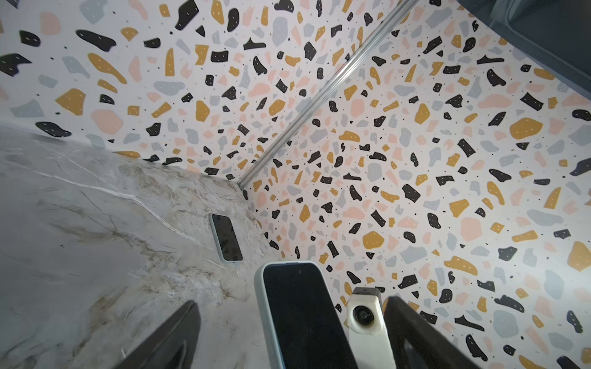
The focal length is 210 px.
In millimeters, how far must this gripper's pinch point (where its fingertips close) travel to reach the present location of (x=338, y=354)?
90

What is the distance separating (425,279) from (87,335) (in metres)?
0.76

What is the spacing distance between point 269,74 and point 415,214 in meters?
0.60

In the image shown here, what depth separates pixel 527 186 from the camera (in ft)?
1.83

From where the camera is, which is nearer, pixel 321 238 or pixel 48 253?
pixel 48 253

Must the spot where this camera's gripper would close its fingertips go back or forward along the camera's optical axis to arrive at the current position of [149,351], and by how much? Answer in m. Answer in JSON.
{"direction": "back", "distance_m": 0.030}

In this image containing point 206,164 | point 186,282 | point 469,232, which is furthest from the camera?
point 206,164

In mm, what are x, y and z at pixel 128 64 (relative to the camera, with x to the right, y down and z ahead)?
(-326, -244, 414)

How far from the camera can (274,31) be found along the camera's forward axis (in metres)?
0.53

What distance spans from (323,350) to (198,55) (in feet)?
1.86

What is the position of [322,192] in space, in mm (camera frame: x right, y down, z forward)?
(117, -6, 783)

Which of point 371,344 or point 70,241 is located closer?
point 371,344

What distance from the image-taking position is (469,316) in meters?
0.56

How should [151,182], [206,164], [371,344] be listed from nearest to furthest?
[371,344], [151,182], [206,164]

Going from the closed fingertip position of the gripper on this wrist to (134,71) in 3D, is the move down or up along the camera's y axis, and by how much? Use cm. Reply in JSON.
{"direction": "up", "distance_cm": 29.0}

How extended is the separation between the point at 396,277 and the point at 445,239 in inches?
7.06

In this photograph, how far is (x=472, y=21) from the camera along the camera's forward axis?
63.2cm

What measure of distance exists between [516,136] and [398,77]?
1.201ft

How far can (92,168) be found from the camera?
435mm

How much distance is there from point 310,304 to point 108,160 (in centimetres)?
55.8

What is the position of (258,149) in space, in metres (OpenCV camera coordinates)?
(-0.135, -0.169, 0.838)

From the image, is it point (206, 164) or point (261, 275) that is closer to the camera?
point (261, 275)

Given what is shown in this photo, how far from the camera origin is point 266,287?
0.15 m

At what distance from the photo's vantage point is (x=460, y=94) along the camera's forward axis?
0.64 m

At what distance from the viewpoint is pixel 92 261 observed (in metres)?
0.34

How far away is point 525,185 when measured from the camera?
1.831ft

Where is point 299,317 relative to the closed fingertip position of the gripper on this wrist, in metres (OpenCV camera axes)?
(0.007, 0.031, 0.055)
